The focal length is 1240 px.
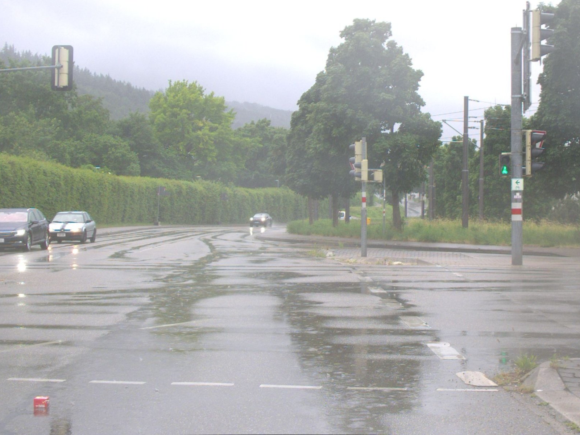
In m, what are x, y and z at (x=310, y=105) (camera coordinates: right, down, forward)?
(1.06, -5.76, 64.47)

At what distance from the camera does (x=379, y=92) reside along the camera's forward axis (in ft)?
174

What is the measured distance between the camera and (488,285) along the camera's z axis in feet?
75.6

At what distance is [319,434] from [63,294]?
12.0 meters

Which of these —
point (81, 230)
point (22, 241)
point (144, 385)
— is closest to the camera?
point (144, 385)

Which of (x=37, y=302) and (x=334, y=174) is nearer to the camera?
(x=37, y=302)

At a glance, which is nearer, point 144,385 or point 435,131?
point 144,385

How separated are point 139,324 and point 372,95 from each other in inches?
1516

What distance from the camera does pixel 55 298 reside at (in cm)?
1918

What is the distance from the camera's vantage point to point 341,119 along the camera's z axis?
2085 inches

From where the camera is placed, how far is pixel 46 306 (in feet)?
57.8

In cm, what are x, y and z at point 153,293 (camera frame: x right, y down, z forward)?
(-226, 125, 2058)

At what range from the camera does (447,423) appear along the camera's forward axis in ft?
28.2

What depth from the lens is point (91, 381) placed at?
10374 mm

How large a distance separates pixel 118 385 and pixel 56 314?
6515 millimetres

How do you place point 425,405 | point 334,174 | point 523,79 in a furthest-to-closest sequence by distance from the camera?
point 334,174 → point 523,79 → point 425,405

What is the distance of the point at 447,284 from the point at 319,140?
31912mm

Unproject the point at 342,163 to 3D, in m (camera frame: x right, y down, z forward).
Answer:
(2.28, -2.35, 54.21)

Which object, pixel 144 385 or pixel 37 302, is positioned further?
pixel 37 302

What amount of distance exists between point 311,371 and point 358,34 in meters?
44.9

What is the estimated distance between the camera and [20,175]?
62.2 m

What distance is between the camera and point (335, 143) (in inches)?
2083

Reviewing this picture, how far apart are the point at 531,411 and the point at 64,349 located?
5.43 m
